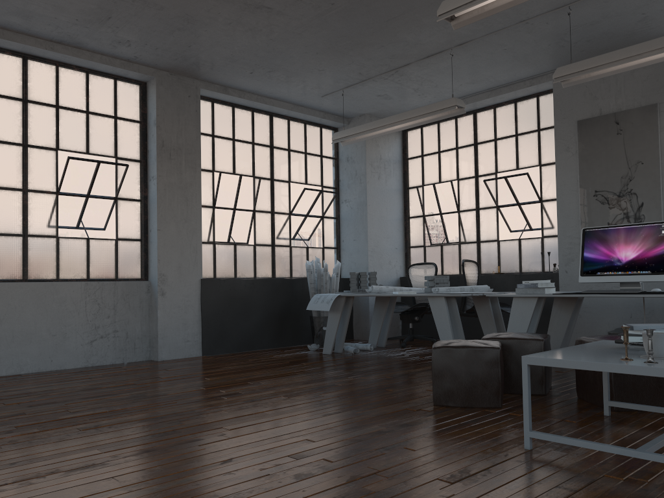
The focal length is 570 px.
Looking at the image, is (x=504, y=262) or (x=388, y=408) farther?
(x=504, y=262)

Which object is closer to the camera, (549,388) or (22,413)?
(22,413)

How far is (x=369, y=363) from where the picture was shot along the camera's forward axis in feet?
19.1

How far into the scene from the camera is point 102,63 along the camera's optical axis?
19.8 feet

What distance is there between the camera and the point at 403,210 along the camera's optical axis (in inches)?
346

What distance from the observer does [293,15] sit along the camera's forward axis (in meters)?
5.24

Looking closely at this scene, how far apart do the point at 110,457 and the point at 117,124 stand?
4579 mm

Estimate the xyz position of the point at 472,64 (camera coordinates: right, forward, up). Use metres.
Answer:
(1.59, 6.49, 2.26)

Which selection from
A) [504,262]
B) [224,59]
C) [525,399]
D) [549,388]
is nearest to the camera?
[525,399]

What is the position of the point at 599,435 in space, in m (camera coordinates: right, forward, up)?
(1.39, 2.98, -0.88)

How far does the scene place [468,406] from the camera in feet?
12.1

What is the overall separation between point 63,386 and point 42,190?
7.07ft

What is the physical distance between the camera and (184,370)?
18.3ft

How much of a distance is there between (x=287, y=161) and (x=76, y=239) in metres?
3.10

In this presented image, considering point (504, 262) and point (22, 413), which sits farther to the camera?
point (504, 262)

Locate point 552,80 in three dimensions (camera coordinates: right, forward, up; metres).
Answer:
(2.61, 6.79, 2.18)

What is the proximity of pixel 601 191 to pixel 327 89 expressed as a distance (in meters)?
3.46

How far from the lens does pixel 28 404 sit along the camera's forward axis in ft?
13.3

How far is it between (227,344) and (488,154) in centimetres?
426

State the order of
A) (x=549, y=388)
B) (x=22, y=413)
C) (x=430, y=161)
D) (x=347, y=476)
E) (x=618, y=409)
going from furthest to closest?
(x=430, y=161) > (x=549, y=388) > (x=22, y=413) > (x=618, y=409) > (x=347, y=476)

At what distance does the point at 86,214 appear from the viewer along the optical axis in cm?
629

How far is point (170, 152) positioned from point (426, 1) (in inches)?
127

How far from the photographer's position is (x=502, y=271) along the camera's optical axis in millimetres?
7603
